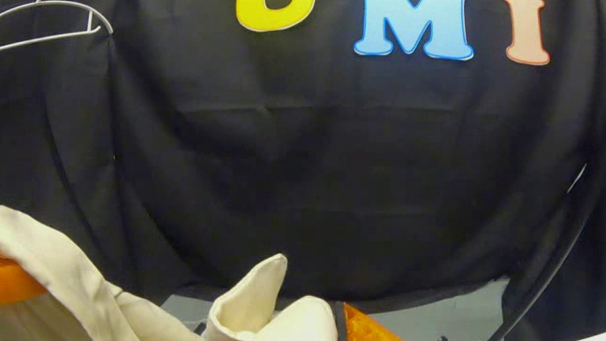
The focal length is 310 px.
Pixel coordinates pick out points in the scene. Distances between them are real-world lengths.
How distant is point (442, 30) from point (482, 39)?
126 mm

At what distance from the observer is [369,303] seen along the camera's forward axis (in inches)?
45.86

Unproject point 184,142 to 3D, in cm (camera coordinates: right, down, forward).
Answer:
(-41.7, -11.3, 99.3)

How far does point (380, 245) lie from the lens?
3.356ft

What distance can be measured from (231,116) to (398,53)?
0.55 metres

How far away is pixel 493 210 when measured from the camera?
36.23 inches

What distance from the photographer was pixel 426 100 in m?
0.81

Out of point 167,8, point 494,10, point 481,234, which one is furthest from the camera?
point 481,234

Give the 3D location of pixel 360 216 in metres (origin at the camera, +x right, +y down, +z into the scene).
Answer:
(0.193, 0.176, 0.989)

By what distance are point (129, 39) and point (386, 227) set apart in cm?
119.5

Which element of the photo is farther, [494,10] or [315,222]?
[315,222]

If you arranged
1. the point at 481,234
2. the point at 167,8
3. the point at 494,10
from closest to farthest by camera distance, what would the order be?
the point at 494,10, the point at 167,8, the point at 481,234

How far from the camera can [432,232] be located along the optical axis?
97.3 centimetres

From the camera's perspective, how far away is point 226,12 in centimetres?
80.4

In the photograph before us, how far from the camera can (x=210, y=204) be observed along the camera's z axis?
1.07 meters

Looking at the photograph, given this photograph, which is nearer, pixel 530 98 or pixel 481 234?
pixel 530 98

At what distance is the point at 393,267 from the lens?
105.7 cm

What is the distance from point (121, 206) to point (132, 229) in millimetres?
122

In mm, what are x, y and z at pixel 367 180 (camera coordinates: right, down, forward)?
(206, 37, 938)

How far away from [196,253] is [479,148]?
1150mm

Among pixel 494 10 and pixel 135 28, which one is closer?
pixel 494 10

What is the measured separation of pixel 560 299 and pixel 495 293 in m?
0.43

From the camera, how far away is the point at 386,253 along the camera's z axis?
3.389 ft
